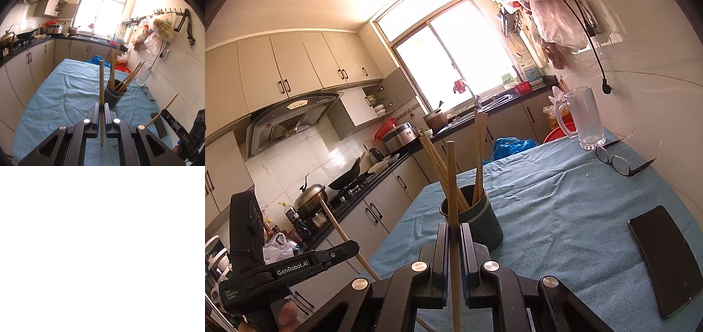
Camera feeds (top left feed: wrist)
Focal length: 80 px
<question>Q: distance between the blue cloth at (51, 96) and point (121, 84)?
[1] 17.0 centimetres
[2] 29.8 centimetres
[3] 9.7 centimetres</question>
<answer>[2]</answer>
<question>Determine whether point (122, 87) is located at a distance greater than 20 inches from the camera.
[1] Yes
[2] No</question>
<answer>[2]</answer>
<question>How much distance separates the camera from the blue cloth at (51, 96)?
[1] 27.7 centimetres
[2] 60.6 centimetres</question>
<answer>[1]</answer>
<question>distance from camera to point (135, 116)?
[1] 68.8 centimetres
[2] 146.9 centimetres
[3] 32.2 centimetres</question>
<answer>[3]</answer>
